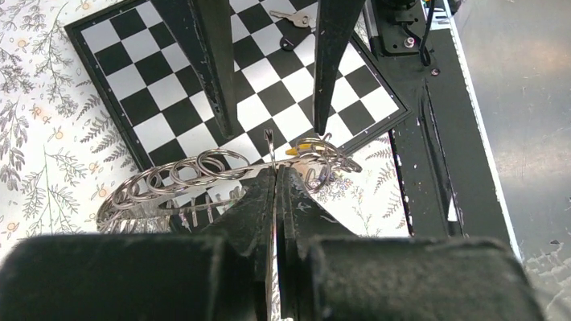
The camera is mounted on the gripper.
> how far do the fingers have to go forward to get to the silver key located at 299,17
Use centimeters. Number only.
32.4
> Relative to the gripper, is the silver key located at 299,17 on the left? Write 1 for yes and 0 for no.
0
